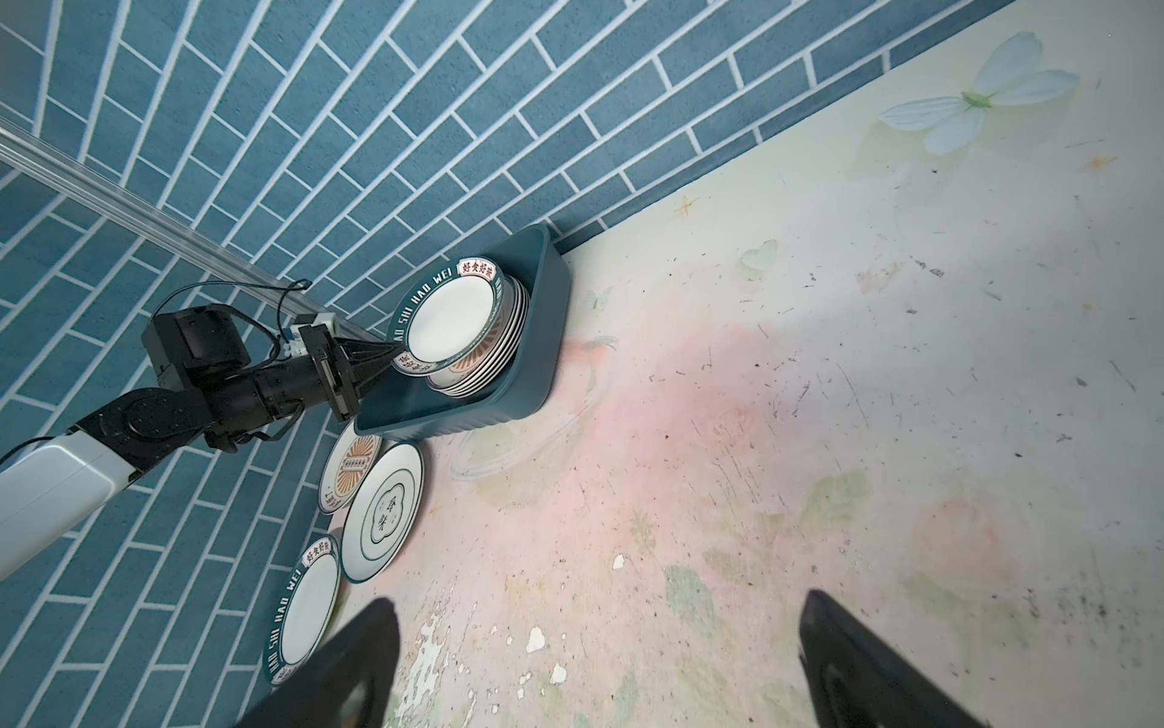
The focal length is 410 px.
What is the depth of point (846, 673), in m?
0.074
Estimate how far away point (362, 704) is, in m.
0.080
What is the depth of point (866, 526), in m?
0.255
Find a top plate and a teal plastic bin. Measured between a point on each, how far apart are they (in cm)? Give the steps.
Top plate: pixel (446, 312), depth ≈ 56.6 cm
Teal plastic bin: pixel (519, 395), depth ≈ 44.6 cm
Offset in the image plane ≈ 16.0 cm
Depth offset = 56.6 - 44.6 = 12.0 cm
Distance = √(offset in the image plane² + depth offset²) = √(16.0² + 12.0²) = 20.0 cm
